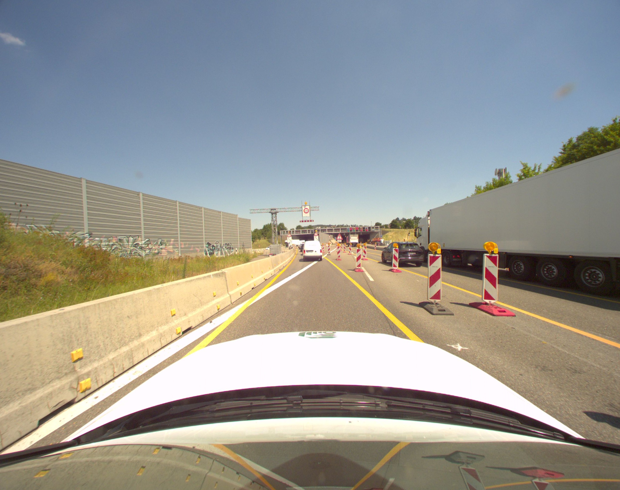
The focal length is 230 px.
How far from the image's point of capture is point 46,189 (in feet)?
40.9

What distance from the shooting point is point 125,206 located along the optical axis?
16972mm

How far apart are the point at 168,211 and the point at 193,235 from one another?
389cm

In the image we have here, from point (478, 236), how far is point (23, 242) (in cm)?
1793

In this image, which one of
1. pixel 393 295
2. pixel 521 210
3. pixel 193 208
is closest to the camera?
pixel 393 295

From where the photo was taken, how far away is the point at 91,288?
7.16 metres

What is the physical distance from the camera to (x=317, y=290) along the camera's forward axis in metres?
7.58

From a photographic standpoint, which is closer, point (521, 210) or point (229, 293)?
point (229, 293)

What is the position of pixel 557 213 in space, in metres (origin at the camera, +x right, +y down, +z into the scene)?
(8.20, -0.99, 7.83)

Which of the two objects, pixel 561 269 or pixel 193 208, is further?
pixel 193 208

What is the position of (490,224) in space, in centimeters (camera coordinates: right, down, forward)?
(835, -90, 1100)

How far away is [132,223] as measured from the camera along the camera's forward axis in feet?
57.3

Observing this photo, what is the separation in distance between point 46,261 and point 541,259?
16664mm

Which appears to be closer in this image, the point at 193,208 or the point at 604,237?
the point at 604,237

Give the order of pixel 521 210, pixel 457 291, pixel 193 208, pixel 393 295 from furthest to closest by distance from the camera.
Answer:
pixel 193 208
pixel 521 210
pixel 457 291
pixel 393 295

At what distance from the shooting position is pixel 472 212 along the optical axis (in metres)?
12.4

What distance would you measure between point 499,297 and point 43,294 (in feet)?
39.9

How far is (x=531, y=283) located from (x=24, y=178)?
23.1 metres

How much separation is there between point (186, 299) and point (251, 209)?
30376 mm

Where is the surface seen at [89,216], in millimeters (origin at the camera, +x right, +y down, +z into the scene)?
(-14127, -1661, 14542)

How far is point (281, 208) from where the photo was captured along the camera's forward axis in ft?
110

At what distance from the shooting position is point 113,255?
10.5m

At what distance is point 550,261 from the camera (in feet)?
29.4
